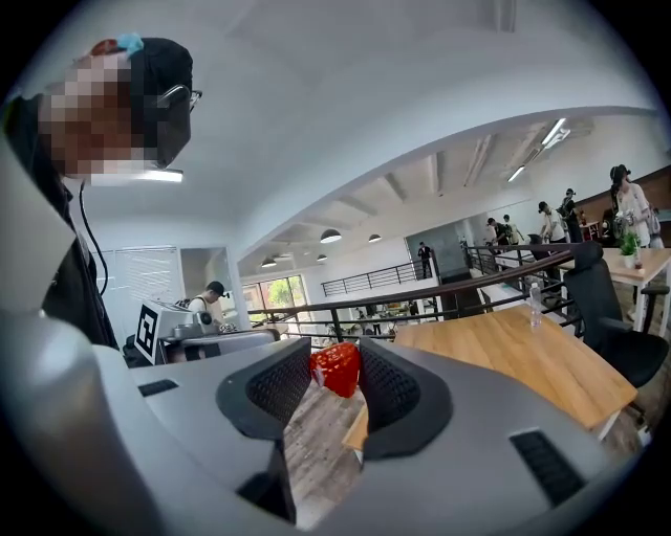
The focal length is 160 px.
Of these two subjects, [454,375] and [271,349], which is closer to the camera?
[454,375]

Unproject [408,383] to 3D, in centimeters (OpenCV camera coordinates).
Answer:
(3.4, 5.3, 6.4)

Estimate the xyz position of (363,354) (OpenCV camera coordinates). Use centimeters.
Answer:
(1.8, 5.7, 10.4)

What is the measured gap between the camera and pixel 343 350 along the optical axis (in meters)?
0.111

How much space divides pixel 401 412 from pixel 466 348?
0.807 metres

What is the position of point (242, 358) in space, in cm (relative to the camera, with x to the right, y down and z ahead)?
(-5.1, 4.6, 7.3)

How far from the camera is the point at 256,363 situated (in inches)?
2.74

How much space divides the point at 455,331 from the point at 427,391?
954 millimetres

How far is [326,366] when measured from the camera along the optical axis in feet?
0.342

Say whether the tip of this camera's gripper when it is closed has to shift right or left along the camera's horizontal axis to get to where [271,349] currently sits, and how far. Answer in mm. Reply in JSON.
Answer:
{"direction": "left", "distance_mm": 34}

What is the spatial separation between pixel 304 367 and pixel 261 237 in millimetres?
2218

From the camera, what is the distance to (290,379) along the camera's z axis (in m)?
0.087

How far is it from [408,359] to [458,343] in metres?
0.830

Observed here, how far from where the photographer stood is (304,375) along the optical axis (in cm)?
9.9

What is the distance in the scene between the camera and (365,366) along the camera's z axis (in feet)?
0.333

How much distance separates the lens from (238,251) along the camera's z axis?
2489 millimetres

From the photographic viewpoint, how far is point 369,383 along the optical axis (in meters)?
0.096

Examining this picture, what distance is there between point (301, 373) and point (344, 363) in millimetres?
31

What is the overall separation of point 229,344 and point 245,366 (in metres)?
0.108

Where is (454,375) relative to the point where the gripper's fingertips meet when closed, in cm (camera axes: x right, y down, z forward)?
(6.2, -0.5, -4.9)

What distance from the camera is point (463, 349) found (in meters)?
0.577

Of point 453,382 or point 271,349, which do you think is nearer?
point 453,382

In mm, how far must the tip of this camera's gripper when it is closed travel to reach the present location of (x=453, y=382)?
79

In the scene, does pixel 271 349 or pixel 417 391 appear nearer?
pixel 417 391
